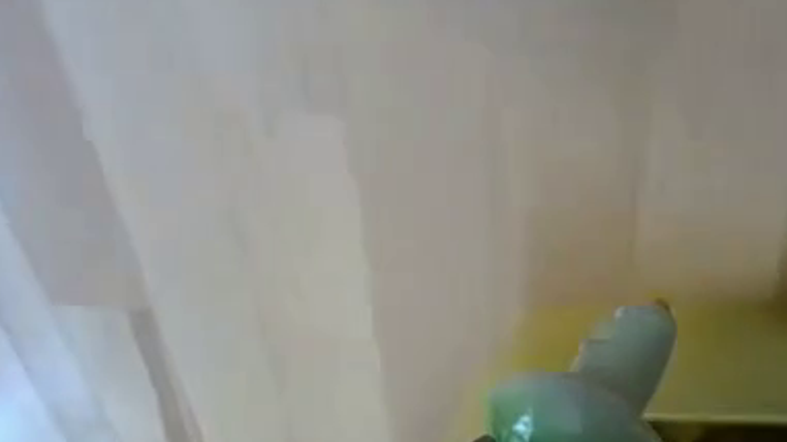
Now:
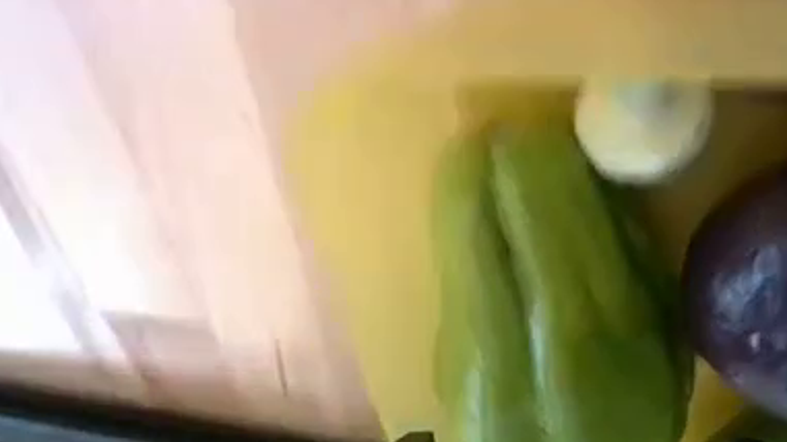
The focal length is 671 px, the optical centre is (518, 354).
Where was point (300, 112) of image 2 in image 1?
[414, 372]
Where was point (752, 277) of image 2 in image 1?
out of view
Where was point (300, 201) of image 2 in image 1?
[403, 425]
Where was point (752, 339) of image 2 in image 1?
out of view
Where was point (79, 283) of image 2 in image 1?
out of view
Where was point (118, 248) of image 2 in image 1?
out of view
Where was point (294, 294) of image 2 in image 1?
out of view
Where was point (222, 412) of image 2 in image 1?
out of view
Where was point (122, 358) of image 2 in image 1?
out of view
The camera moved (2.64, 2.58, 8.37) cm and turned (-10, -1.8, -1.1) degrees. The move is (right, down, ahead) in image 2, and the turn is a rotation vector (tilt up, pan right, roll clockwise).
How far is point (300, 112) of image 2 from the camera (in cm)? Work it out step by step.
Same point in image 1: (414, 372)
Lens distortion: small
Corrected for the turn = (414, 372) rotated by (10, 1.8, 1.1) degrees = (435, 253)
Disparity in y = 253 − 112 = 141 px
Pixels from centre = 253 − 354 = -101 px
Depth = (focal length × move down − pixels from centre × move ahead) / disparity = (671 × 2.58 − (-101) × 8.37) / 141 = (1731.18 − (-845.37)) / 141 = 2576.55 / 141 = 18.3 cm
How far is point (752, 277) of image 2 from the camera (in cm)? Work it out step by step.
Same point in image 1: out of view, so can't triangulate
Estimated depth ≈ 13.4 cm
